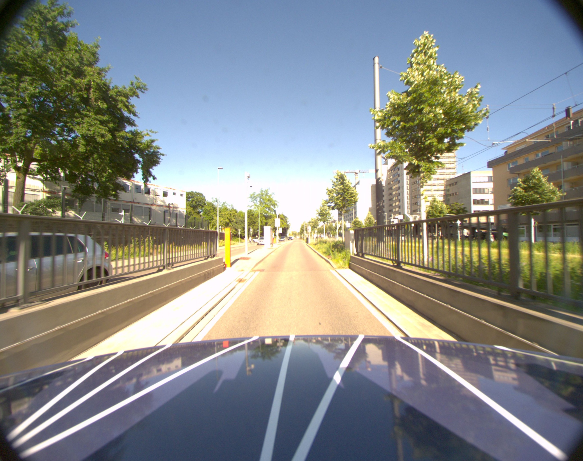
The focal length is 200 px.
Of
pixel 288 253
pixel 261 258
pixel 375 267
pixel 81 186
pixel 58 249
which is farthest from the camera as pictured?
pixel 81 186

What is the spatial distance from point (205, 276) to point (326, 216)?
21.3 metres

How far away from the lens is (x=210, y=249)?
7.31 metres

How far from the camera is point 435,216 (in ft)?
84.0

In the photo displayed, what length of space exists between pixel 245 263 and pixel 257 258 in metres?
1.86

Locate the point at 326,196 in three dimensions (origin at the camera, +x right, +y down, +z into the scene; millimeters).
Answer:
(2713, -2907, 16315)

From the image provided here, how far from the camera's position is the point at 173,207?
30.7 m

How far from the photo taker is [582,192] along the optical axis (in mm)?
25606

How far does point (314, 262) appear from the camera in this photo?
35.5 feet

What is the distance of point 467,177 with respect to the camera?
2578 inches

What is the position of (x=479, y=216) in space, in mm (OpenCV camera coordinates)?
(55887, -4976, 61222)

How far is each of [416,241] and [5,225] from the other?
47.0ft

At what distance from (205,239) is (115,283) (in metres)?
3.57

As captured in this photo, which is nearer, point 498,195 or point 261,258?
point 261,258

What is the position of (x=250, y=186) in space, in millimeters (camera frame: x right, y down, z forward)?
(-2702, -2932, 12983)

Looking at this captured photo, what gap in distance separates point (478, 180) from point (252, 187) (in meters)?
80.3

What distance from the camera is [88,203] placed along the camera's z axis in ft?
73.6

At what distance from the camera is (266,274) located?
8.14m

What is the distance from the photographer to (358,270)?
6690 millimetres

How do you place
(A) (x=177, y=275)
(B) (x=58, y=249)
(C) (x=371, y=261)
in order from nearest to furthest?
1. (B) (x=58, y=249)
2. (A) (x=177, y=275)
3. (C) (x=371, y=261)

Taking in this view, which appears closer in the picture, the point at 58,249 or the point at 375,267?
the point at 58,249

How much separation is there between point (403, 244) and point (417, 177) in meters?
3.10

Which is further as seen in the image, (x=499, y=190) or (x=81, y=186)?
(x=499, y=190)
